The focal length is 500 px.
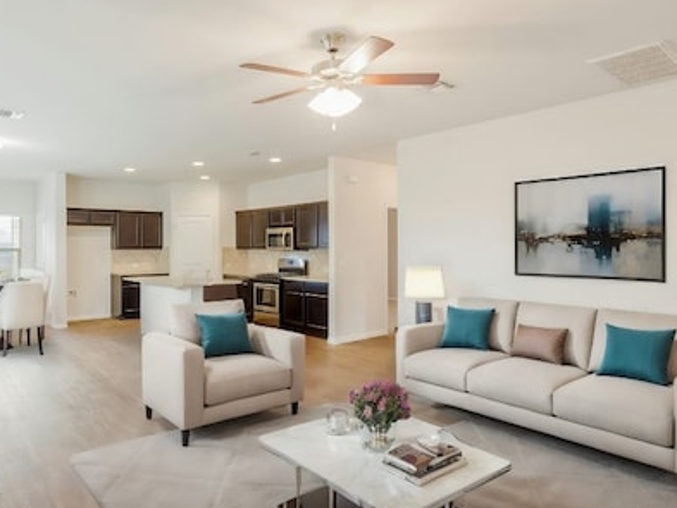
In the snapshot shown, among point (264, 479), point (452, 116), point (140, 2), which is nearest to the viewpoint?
point (140, 2)

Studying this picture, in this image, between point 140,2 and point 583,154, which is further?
point 583,154

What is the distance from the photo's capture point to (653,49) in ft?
10.6

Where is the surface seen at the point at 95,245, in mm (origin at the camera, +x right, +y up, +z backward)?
(-4440, 159, -8604)

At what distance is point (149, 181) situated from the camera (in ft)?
29.2

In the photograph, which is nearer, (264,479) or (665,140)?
(264,479)

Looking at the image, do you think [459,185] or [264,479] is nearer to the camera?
[264,479]

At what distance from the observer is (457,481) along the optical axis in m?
2.28

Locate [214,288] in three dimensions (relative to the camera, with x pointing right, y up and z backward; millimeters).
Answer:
(-1655, -451, -6431)

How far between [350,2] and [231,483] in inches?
105

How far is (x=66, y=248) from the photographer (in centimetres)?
801

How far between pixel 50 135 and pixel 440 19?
4.20m

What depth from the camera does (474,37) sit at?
294 centimetres

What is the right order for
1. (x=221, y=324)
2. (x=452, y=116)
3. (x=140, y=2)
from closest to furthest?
(x=140, y=2) < (x=221, y=324) < (x=452, y=116)

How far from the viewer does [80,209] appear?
8.22m

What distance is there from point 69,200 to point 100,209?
54 centimetres

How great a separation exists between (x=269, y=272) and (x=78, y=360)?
4013 millimetres

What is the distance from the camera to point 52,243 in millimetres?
7534

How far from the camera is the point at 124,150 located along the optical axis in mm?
5841

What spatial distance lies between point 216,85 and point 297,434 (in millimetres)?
2471

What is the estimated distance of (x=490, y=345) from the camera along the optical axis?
4.43 meters

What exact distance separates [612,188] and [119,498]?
4178 millimetres

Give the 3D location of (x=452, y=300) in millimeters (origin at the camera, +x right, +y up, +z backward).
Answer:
(1136, -471, -5317)
